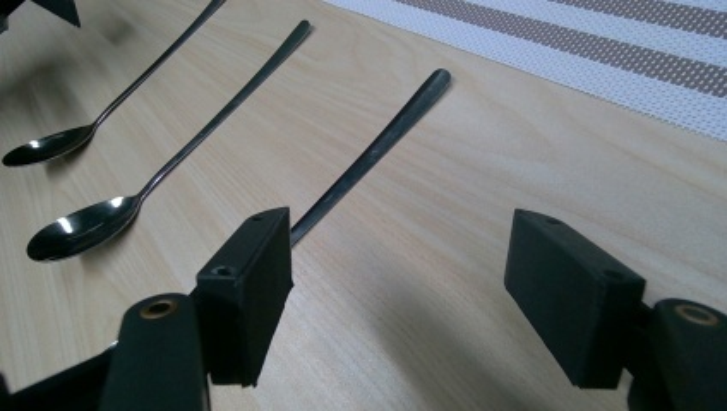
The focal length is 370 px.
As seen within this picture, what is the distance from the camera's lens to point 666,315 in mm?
60

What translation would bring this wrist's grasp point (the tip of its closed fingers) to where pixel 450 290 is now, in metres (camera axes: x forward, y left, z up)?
(0.009, -0.020, -0.021)

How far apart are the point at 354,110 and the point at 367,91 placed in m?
0.01

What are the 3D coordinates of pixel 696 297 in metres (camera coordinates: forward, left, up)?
(0.099, -0.089, -0.025)

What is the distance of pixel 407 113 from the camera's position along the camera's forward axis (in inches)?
6.22

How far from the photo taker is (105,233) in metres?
0.18

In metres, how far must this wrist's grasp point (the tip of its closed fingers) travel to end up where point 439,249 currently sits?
0.03

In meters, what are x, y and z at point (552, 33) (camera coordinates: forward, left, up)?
(0.151, -0.078, 0.070)

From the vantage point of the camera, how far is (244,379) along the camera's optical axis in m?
0.07

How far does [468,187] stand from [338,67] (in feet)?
0.32

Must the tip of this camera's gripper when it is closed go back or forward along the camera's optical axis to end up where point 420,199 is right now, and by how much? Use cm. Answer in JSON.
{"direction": "forward", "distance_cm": 2.7}

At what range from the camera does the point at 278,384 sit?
0.13 m

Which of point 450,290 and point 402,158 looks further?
point 402,158

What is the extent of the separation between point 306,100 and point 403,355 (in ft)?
0.42

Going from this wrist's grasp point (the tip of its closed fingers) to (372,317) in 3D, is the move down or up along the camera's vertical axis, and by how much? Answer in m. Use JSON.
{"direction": "down", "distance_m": 0.032}

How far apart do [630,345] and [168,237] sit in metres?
0.18

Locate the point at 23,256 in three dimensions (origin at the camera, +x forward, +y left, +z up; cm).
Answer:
(21.4, 19.6, -2.9)

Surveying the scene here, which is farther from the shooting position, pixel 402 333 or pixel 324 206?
pixel 324 206

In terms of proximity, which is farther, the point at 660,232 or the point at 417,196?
the point at 417,196

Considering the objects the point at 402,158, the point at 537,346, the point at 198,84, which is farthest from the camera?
the point at 198,84

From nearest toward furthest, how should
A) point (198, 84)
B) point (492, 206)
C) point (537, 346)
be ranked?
point (537, 346) < point (492, 206) < point (198, 84)

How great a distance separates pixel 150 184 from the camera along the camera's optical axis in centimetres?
20.0

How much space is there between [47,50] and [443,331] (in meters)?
0.43

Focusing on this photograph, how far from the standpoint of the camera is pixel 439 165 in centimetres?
14.3

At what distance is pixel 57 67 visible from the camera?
0.32 meters

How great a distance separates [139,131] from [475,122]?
0.20m

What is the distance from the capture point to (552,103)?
0.452 ft
